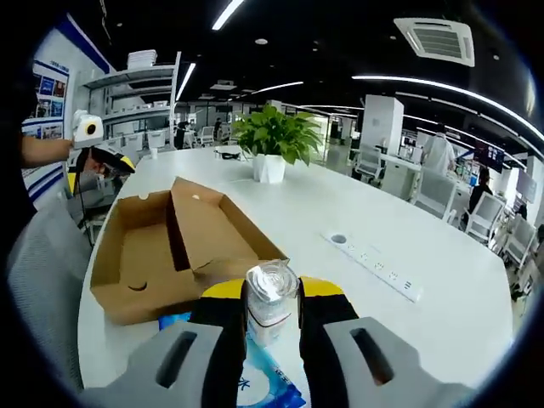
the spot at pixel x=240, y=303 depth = 8 centimetres
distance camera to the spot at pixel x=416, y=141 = 459 centimetres
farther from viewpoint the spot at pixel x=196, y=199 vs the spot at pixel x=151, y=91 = The spot at pixel x=151, y=91
